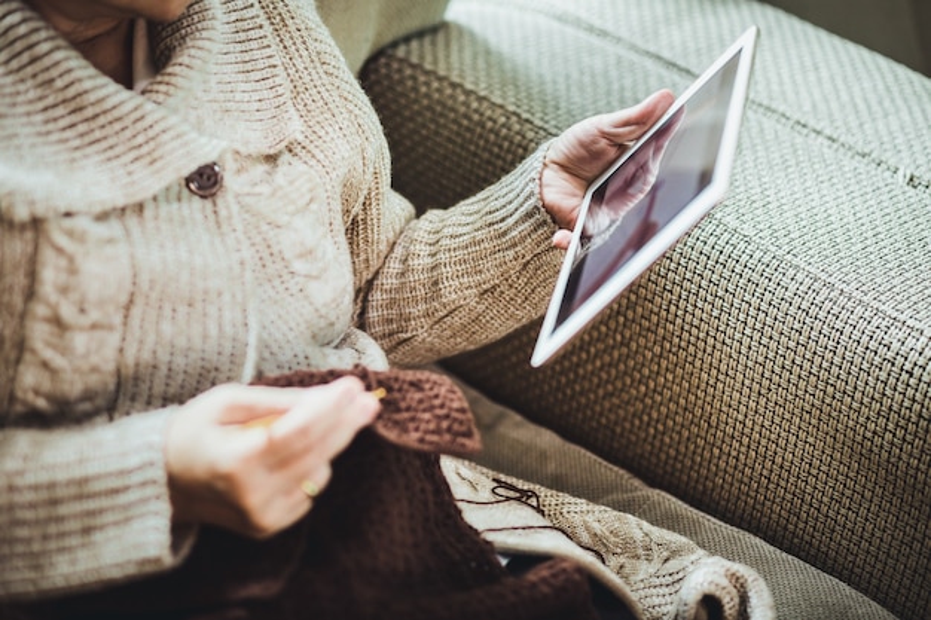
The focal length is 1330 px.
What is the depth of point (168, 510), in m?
0.804
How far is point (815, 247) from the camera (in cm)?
104.9
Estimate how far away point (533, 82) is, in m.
1.221
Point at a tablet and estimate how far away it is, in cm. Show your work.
Position in the image: (650, 197)
Opposite edges: (531, 363), (757, 30)
Span in the image = sqrt((757 - 531)^2 + (363 - 30)^2) = 402 px
Physical span: about 27.0 cm
Depth = focal length * physical span / span in the image = 1330 * 27.0 / 402 = 89.3 cm
